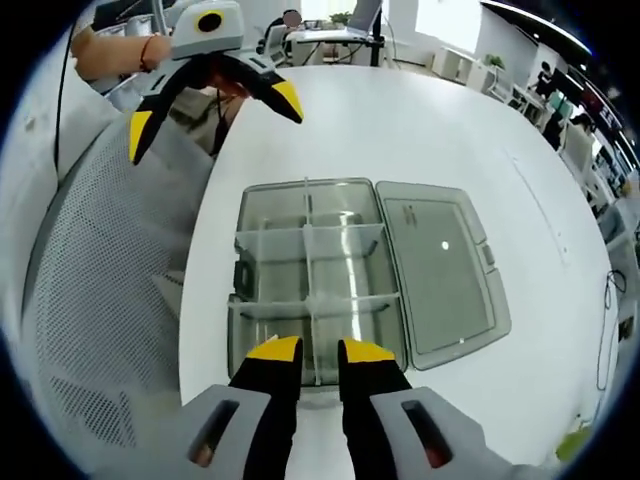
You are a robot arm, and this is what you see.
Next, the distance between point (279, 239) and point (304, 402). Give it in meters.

Approx. 0.137 meters

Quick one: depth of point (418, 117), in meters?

Approx. 0.333 meters

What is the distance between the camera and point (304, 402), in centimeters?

Approx. 13.8 centimeters

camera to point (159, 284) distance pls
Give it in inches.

Approx. 7.1 inches

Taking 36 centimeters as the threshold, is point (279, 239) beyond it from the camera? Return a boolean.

False

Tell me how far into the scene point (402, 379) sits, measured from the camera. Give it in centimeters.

Approx. 6.7 centimeters

